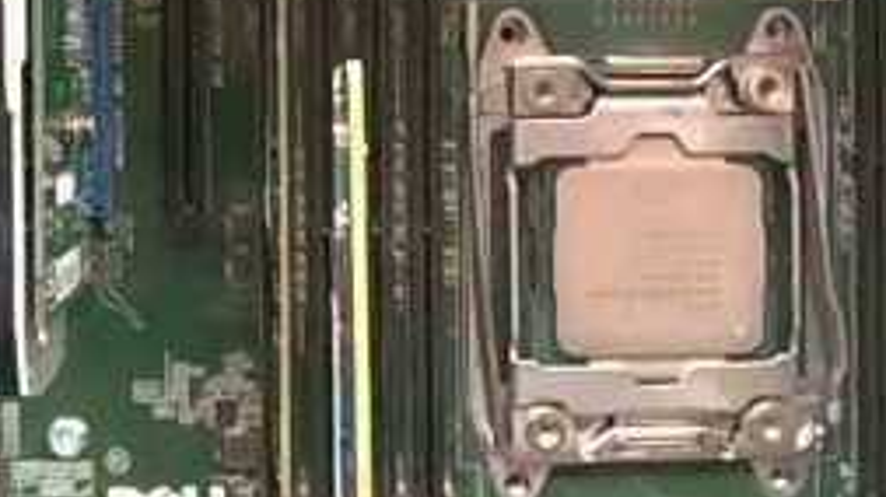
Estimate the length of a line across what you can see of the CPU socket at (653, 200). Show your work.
True span ≈ 8.4 cm
Opposite edges: (650, 57), (660, 463)
Span in the image = √((660 − 650)² + (463 − 57)²) = 406 px
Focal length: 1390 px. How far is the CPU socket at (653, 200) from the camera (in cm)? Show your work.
Depth = focal length × true span ÷ span in the image = 1390 × 8.4 ÷ 406 = 28.8 cm
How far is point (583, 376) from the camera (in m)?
0.283
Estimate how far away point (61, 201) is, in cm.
23.2
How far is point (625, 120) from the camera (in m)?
0.284
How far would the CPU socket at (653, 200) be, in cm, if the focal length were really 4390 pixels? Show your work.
Depth = focal length × true span ÷ span in the image = 4390 × 8.4 ÷ 406 = 90.8 cm
